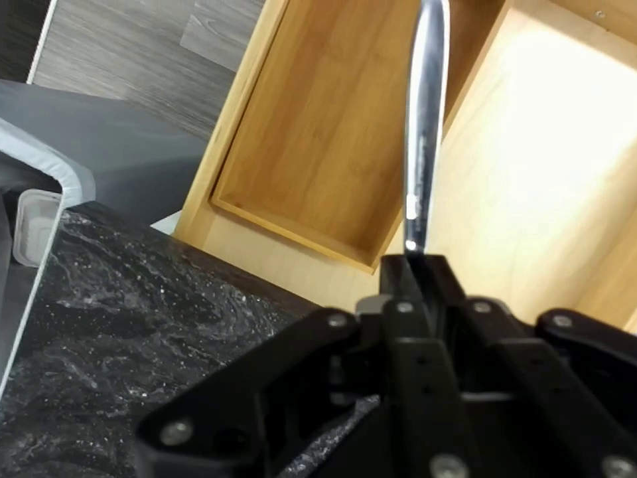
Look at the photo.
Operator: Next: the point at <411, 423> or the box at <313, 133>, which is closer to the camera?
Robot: The point at <411, 423>.
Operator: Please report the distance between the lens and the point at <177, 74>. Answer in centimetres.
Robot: 116.7 centimetres.
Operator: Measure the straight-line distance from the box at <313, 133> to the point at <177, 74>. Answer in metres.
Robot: About 0.844 metres apart.
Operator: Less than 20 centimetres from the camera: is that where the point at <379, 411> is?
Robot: Yes
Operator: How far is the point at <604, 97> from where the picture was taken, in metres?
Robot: Around 0.430 metres.
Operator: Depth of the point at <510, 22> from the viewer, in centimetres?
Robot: I'd say 42.3 centimetres.
